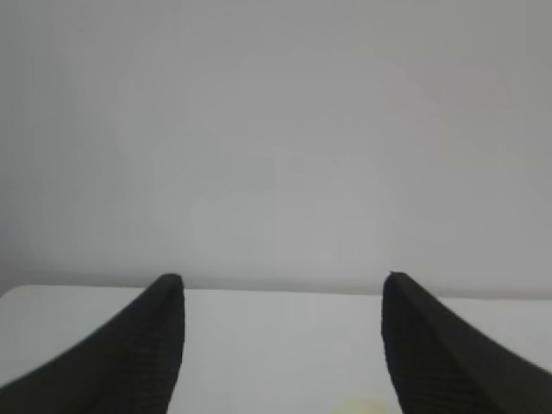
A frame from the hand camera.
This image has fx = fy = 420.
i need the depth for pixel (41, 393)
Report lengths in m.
0.066 m

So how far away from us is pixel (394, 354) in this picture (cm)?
10.7 cm

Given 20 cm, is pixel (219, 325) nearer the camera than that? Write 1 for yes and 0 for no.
0

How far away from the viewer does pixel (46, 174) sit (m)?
0.592 m

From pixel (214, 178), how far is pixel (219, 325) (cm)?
20.2 cm

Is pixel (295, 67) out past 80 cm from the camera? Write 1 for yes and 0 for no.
0

